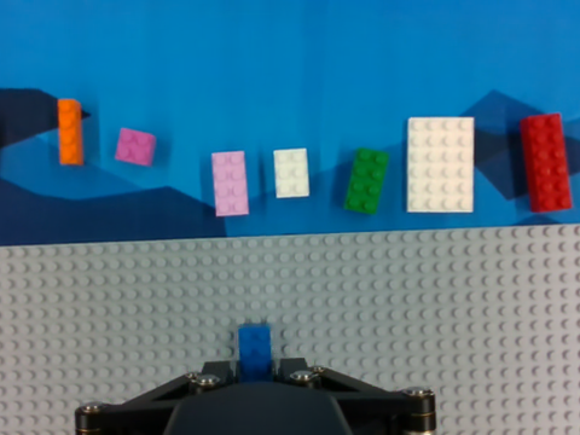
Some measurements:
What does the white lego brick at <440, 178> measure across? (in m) About 0.03 meters.
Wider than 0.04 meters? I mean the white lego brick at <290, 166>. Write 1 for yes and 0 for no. 0
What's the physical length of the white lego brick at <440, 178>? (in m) About 0.05 meters.
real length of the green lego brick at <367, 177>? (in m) About 0.03 meters.
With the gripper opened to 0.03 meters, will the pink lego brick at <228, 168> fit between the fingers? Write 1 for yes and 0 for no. 1
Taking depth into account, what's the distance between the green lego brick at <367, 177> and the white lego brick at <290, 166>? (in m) About 0.04 meters.
